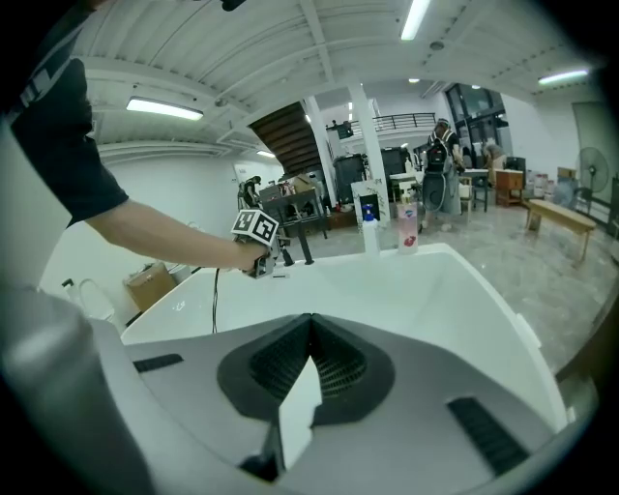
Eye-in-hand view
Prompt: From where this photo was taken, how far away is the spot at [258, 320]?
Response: about 77.3 centimetres

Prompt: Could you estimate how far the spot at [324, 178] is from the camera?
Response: about 336.0 centimetres

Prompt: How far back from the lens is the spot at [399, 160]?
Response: about 229.1 centimetres

